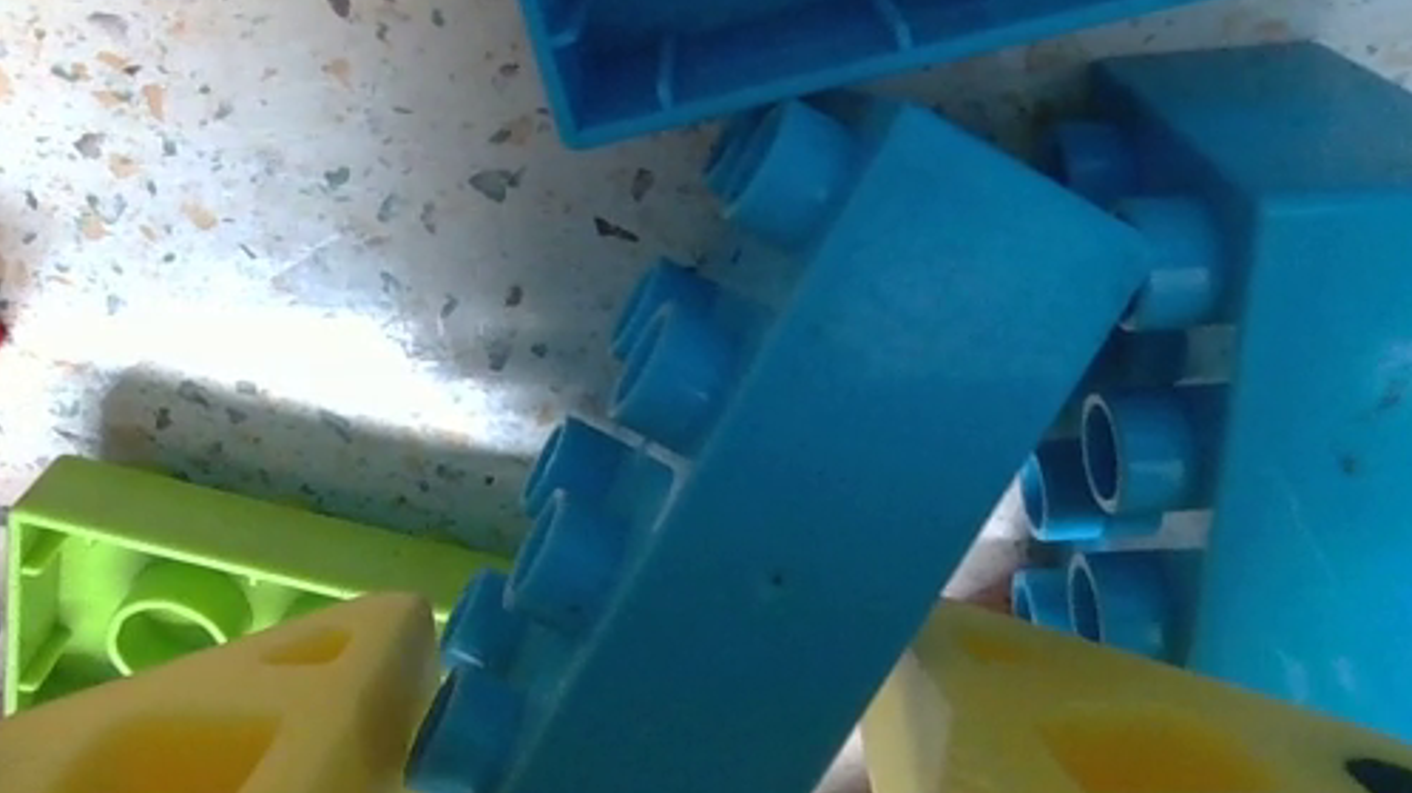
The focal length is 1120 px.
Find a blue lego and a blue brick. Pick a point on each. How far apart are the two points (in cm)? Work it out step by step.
Blue lego: at (845, 385), depth ≈ 7.2 cm
Blue brick: at (1339, 228), depth ≈ 6.8 cm
Difference in the image plane ≈ 3.2 cm
Depth difference = 7.2 - 6.8 = 0.4 cm
Distance = sqrt(difference in the image plane^2 + depth difference^2) = sqrt(3.2^2 + 0.4^2) = 3.2 cm
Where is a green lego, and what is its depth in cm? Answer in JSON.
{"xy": [137, 569], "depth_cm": 11.4}
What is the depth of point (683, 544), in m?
0.075
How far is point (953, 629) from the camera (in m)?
0.081
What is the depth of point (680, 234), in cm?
10.5
